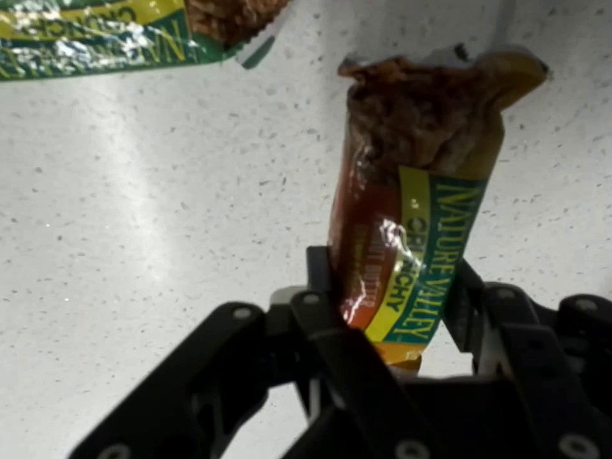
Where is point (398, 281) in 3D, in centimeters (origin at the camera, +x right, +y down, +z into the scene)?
(2.7, 1.5, 13.8)

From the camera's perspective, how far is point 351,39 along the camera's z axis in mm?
167

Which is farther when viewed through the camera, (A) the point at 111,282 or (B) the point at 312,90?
(A) the point at 111,282

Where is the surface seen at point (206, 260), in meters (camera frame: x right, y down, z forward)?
(-0.051, 0.016, 0.236)

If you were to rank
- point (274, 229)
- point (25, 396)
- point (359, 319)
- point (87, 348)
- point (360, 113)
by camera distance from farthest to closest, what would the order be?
point (25, 396) > point (87, 348) > point (274, 229) > point (359, 319) > point (360, 113)

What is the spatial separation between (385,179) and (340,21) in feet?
0.23

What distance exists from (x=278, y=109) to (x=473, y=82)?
0.09 metres

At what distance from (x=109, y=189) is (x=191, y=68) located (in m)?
0.07

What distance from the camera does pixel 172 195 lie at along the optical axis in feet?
0.68

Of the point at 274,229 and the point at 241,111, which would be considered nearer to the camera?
the point at 241,111

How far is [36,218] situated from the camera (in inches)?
8.19

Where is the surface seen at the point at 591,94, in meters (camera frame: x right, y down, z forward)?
(0.116, -0.055, 0.191)

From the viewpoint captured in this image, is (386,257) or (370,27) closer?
(386,257)

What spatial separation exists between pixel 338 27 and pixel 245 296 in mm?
151

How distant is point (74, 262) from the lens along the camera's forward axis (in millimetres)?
229

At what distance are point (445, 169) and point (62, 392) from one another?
29.9 cm

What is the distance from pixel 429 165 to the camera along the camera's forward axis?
12.2cm

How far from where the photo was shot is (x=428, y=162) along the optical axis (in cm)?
12.2

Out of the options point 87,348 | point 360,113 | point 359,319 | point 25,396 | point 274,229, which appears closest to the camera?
point 360,113

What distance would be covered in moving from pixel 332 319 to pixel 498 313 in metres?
0.04

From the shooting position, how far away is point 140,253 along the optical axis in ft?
0.75

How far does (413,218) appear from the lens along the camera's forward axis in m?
0.13

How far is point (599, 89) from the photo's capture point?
0.19 meters
